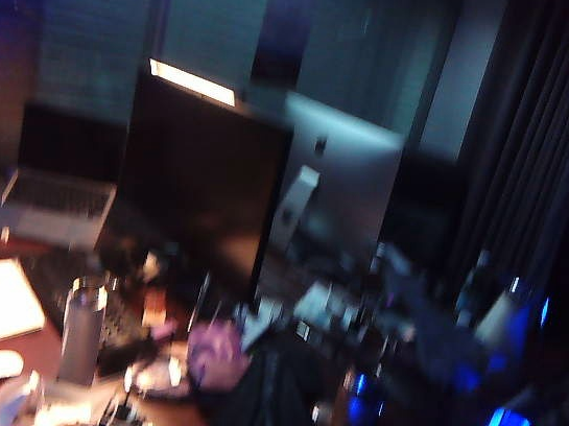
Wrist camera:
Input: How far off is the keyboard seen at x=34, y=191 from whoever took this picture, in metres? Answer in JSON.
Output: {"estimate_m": 1.439}
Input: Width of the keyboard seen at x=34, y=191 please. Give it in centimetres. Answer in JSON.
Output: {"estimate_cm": 9.0}
